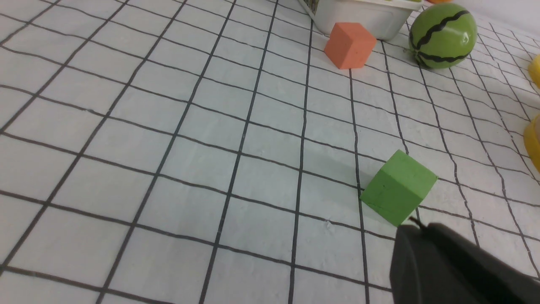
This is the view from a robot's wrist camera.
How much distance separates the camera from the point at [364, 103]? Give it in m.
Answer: It's roughly 0.400 meters from the lens.
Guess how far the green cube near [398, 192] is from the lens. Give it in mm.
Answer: Close to 268 millimeters.
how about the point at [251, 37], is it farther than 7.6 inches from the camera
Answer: yes
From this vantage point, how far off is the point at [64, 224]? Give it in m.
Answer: Looks like 0.204 meters.
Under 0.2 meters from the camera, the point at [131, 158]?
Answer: no
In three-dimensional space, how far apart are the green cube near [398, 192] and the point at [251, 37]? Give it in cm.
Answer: Roughly 24.8 centimeters.
